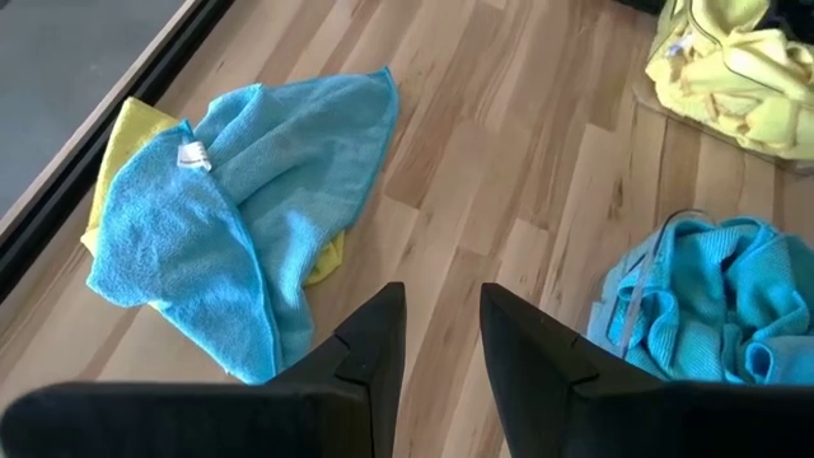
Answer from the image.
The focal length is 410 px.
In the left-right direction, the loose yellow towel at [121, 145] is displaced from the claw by 256 millimeters to the left.
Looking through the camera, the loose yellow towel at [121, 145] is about 346 millimeters away.
